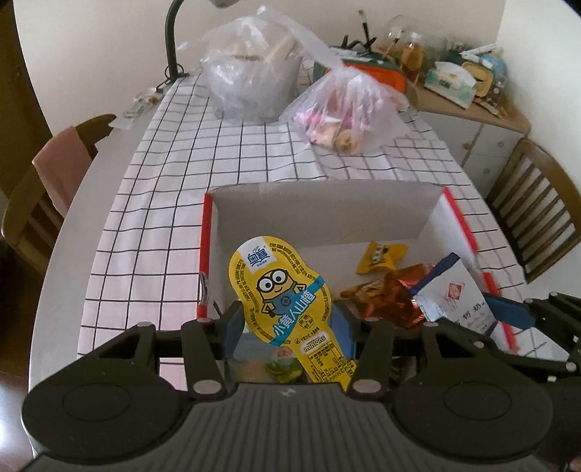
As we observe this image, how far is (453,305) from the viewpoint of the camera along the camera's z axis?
163 mm

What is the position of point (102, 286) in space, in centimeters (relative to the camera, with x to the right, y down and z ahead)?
(-24.5, 5.9, 29.5)

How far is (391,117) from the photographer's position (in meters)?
0.407

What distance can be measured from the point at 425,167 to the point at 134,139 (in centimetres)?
60.2

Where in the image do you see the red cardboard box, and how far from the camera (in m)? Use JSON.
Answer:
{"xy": [204, 232], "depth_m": 0.231}

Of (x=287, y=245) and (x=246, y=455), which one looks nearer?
(x=246, y=455)

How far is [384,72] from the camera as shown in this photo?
43.3 centimetres

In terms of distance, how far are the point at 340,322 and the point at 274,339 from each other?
0.045 m

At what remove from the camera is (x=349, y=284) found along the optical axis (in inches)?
12.55

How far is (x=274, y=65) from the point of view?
0.431 m

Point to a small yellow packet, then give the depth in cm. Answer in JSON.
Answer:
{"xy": [381, 256], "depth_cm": 31.4}

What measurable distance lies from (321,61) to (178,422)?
0.453 meters

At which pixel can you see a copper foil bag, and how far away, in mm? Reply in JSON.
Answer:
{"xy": [384, 294], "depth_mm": 249}

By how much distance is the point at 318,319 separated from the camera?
0.150 metres

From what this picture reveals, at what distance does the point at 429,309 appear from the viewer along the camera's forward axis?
165mm

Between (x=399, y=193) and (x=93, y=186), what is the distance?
507 millimetres

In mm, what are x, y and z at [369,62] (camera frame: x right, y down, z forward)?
(159, -346, 426)

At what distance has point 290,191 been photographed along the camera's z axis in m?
0.272

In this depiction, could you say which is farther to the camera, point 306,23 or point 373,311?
point 306,23

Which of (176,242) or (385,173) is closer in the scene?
(176,242)
